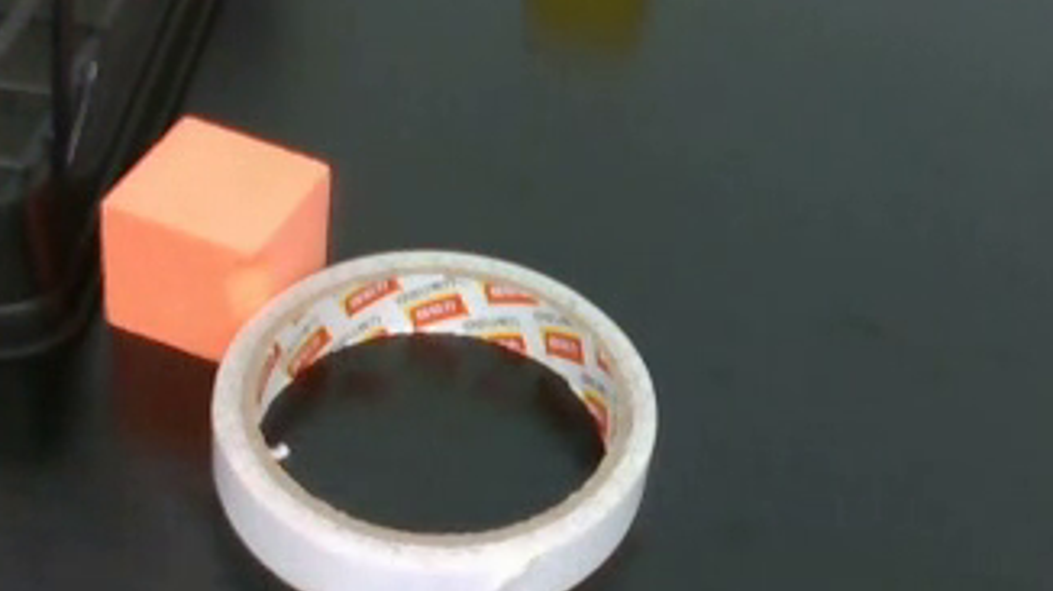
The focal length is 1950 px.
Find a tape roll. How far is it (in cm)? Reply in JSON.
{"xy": [395, 576], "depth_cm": 39.7}
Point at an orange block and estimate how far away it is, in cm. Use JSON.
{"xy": [214, 221], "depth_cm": 43.3}
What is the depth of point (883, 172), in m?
0.55
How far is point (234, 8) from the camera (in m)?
0.55
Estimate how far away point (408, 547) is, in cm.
39.7
